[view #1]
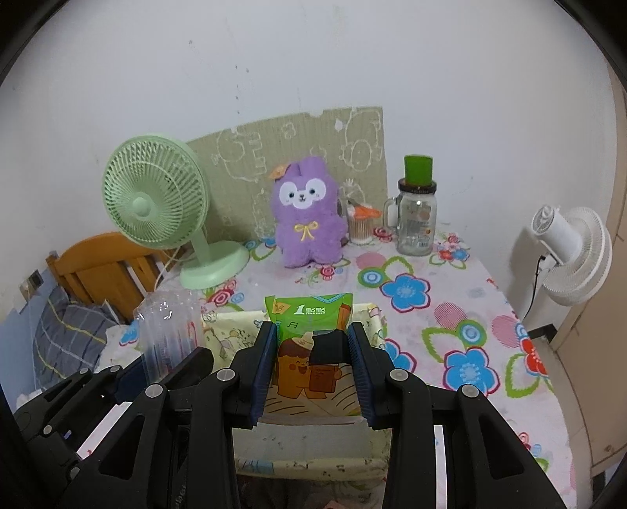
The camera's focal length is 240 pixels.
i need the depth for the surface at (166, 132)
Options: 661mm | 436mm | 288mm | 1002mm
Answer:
436mm
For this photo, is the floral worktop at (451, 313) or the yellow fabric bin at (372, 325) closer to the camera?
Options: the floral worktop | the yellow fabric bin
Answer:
the yellow fabric bin
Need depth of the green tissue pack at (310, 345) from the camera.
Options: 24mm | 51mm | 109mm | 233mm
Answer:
109mm
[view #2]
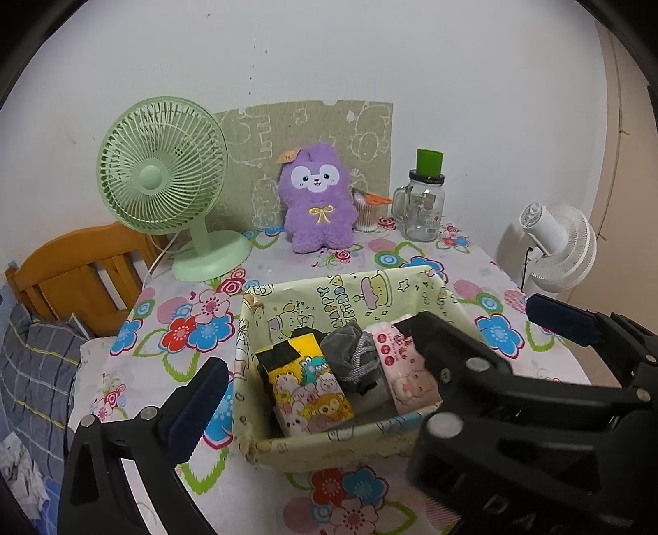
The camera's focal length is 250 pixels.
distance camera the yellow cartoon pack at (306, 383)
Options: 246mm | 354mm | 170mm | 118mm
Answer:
170mm
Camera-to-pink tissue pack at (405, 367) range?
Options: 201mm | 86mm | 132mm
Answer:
201mm
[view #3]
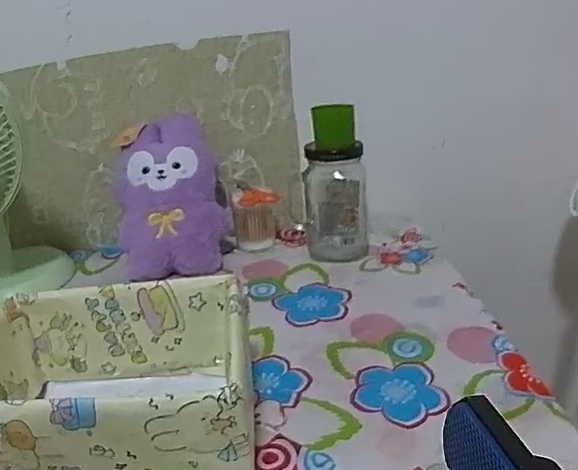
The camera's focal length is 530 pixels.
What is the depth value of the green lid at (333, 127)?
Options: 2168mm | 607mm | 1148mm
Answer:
607mm
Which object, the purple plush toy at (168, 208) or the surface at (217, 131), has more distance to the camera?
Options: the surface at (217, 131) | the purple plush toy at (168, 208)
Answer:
the surface at (217, 131)
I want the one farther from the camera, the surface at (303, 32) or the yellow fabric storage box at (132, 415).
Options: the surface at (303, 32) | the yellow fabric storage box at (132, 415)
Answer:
the surface at (303, 32)
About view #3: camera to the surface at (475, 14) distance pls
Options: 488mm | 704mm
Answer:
704mm
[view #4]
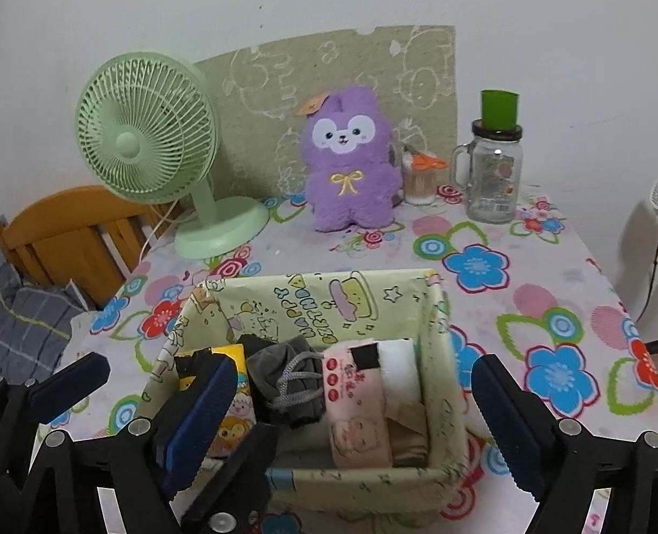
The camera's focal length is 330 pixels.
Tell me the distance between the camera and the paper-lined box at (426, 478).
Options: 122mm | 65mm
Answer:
122mm
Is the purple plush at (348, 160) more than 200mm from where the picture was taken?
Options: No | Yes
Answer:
Yes
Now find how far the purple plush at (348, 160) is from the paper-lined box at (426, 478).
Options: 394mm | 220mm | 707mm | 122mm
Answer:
394mm
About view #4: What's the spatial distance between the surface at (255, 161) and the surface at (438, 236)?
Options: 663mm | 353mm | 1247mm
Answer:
353mm
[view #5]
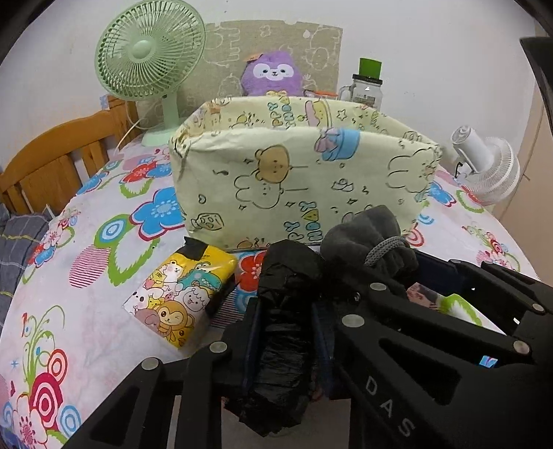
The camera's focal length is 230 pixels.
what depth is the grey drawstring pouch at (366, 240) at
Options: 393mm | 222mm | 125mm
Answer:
125mm
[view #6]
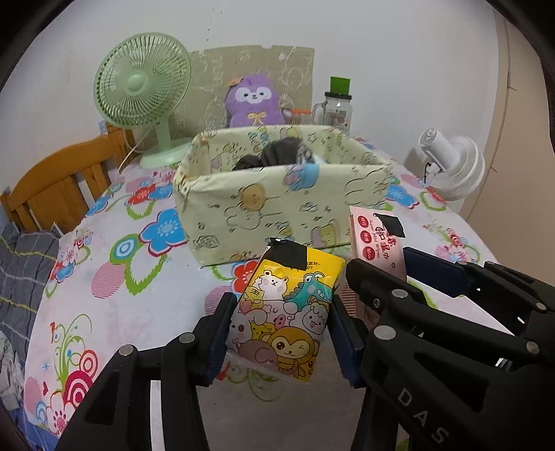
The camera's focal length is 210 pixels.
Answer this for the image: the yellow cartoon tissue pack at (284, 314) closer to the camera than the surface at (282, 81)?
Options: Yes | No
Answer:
Yes
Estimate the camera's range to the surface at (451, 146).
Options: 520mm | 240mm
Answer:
520mm
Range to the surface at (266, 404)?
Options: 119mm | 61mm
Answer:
119mm
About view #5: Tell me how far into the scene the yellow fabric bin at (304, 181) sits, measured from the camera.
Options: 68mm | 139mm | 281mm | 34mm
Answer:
139mm
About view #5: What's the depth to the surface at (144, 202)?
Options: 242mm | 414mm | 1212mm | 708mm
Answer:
242mm
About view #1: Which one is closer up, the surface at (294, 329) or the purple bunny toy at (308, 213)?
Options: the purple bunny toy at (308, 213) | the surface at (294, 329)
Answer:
the surface at (294, 329)
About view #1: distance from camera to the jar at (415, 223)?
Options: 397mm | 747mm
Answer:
397mm
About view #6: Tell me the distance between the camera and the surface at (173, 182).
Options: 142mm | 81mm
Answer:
142mm
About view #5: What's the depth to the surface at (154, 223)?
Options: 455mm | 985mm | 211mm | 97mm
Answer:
211mm
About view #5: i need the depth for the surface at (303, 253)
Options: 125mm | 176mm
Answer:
125mm
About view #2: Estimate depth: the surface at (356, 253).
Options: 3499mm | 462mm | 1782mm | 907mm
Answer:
462mm
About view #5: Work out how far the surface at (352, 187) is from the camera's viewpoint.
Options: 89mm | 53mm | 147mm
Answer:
147mm
